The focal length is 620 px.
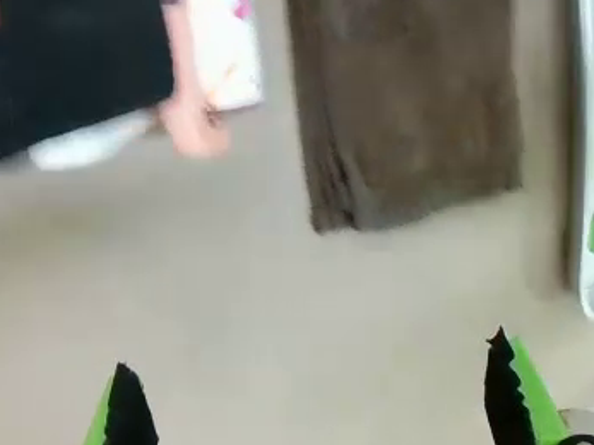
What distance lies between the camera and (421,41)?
1.156ft

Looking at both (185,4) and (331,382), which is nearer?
(185,4)

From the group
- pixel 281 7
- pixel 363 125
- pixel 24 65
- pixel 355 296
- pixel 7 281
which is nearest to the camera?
pixel 24 65

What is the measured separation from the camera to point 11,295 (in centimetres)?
27.0

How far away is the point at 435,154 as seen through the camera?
36.8 centimetres

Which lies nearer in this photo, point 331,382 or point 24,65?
point 24,65

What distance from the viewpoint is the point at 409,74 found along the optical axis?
352mm

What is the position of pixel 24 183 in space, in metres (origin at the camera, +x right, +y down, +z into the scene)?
(-0.124, -0.017, 0.262)

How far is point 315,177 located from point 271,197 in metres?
0.027

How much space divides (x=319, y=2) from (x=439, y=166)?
0.417 feet

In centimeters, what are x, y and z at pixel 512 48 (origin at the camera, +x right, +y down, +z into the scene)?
(14.7, -11.7, 39.1)

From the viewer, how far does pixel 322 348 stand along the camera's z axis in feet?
1.233

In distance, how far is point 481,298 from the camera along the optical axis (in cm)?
44.6

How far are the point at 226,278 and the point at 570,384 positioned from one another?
404 mm

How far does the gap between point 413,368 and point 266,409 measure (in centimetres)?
11.7

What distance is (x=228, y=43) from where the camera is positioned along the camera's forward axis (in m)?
0.234

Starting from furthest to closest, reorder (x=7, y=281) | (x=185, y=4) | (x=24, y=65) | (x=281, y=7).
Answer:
(x=281, y=7)
(x=7, y=281)
(x=185, y=4)
(x=24, y=65)

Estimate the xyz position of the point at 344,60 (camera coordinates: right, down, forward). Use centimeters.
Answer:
(2.6, -8.7, 32.6)

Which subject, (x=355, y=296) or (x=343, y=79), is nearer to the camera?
(x=343, y=79)

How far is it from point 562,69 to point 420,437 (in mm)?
304

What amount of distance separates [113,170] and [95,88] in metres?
0.139

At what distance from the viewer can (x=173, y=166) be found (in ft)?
0.981

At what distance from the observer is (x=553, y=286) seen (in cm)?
49.5
